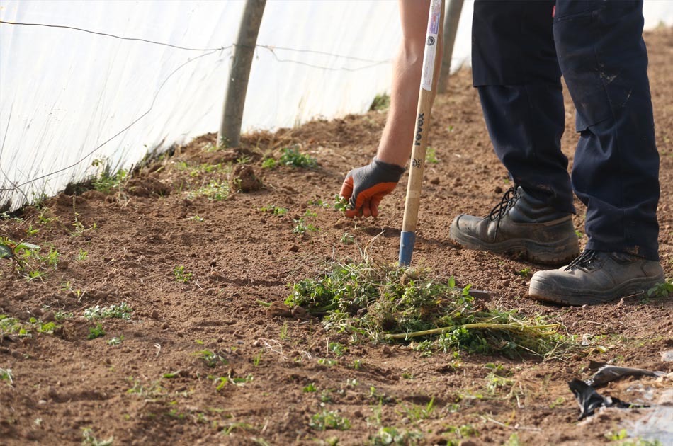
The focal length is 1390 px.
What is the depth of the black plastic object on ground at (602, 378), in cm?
368.7
